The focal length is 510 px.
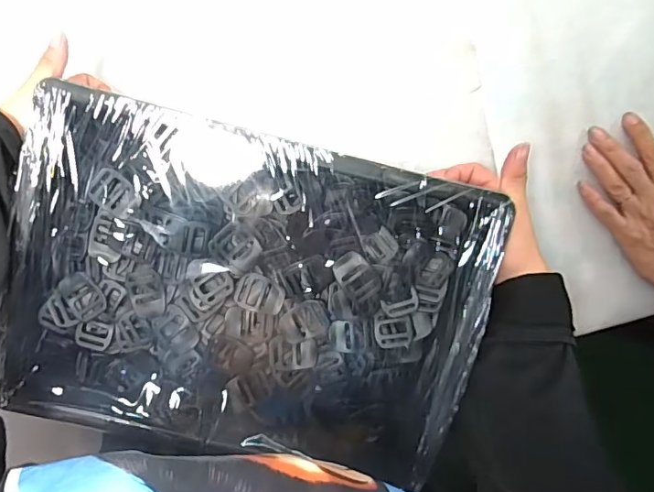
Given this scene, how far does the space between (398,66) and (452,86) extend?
62 millimetres

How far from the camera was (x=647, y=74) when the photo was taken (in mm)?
510

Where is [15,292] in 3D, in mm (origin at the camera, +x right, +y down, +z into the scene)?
(-224, 34, 339)

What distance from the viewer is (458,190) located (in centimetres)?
35.6

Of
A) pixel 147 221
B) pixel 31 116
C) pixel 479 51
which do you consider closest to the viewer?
pixel 31 116

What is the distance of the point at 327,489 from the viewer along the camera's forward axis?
0.760 feet

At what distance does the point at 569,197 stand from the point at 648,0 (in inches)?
7.28

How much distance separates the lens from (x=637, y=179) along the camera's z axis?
19.62 inches

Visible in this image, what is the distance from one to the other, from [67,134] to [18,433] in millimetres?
311

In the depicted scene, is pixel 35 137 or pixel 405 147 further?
pixel 405 147

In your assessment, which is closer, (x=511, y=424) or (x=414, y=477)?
(x=511, y=424)

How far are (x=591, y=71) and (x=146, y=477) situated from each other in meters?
0.503

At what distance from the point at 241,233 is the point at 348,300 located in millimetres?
99

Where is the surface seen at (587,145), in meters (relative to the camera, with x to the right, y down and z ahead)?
(0.240, -0.094, 0.509)

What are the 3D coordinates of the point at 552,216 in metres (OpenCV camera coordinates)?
(0.213, -0.027, 0.516)

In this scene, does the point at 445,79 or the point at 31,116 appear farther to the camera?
the point at 445,79

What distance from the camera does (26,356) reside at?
1.157 ft

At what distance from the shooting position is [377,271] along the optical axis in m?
0.403

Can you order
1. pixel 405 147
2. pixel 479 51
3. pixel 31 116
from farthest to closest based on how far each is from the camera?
pixel 405 147
pixel 479 51
pixel 31 116

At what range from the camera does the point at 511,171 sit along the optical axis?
15.06 inches

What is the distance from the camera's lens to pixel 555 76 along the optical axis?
0.495 meters

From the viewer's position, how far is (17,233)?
334 mm

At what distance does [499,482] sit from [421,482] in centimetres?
7.2
